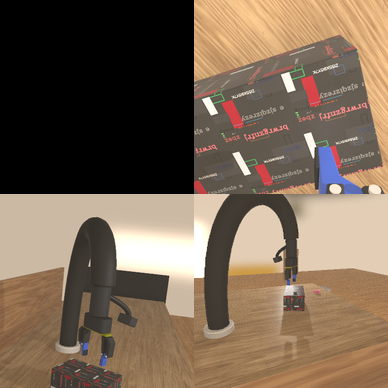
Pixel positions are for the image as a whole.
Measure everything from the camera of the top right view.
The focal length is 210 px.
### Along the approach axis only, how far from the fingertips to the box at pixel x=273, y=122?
Approximately 2.9 cm

